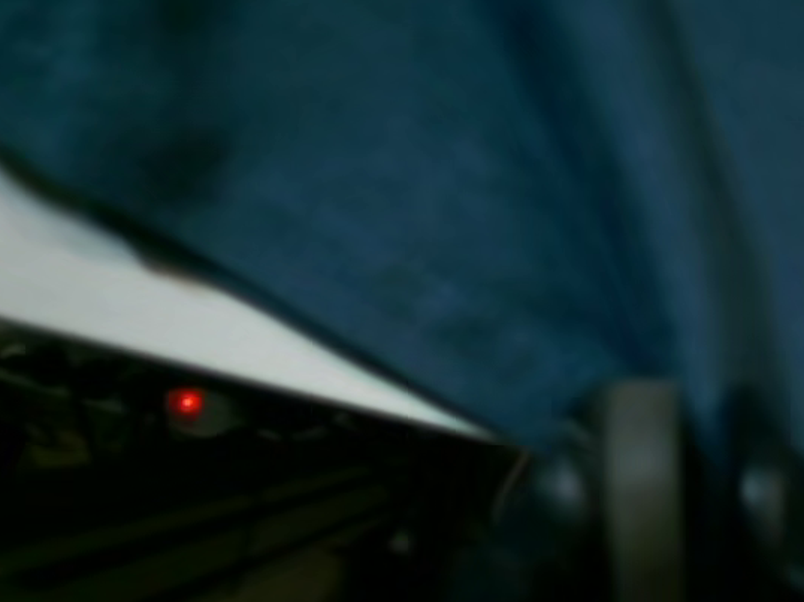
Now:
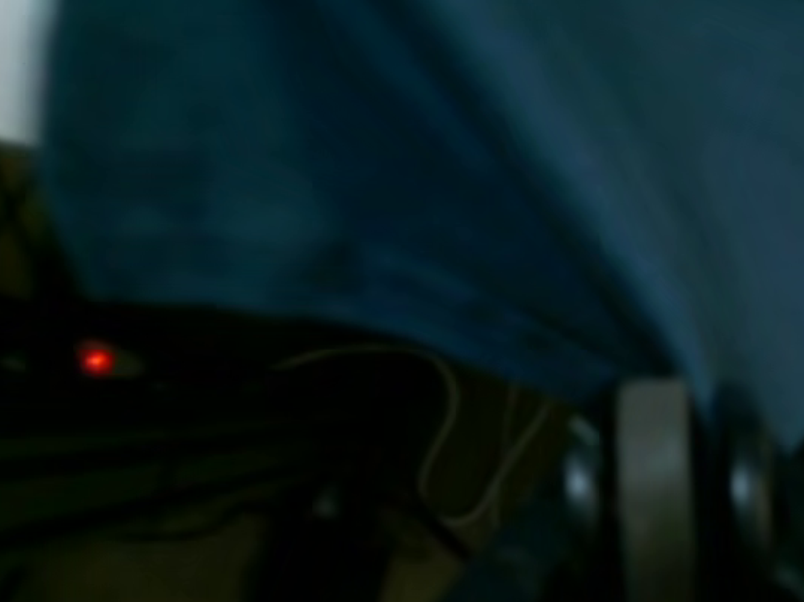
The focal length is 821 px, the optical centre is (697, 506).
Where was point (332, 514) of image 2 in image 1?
[409, 548]
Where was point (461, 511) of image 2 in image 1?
hidden
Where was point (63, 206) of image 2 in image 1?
moved
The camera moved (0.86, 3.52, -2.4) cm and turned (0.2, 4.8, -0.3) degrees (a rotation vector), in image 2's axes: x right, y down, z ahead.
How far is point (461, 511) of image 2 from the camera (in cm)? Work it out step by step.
In image 1: hidden, so can't triangulate
Depth ≈ 87.4 cm
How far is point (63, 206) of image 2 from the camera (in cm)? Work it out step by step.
In image 1: it moved, so can't triangulate
Depth ≈ 14.1 cm
